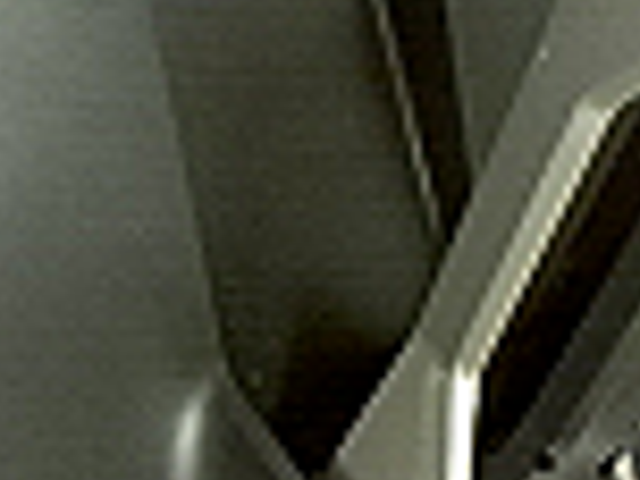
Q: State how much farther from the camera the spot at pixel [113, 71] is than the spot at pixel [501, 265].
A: Close to 6.2cm.
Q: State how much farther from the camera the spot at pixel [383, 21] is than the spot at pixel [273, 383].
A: Close to 6.8cm.
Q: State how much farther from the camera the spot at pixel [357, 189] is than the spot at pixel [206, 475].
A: Close to 10.5cm.
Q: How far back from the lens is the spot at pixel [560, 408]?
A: 26.3cm, roughly.
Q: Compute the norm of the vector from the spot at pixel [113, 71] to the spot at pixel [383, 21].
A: Close to 19.3cm.
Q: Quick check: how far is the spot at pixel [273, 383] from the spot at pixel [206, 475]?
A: Straight line: 7.1cm.
